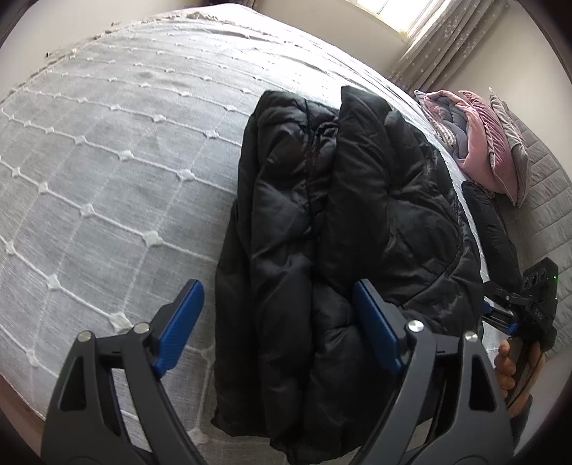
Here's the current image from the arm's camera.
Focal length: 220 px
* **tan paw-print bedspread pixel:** Not in frame.
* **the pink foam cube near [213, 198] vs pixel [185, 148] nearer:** No pink foam cube in this image.
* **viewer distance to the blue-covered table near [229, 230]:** Not in this picture.
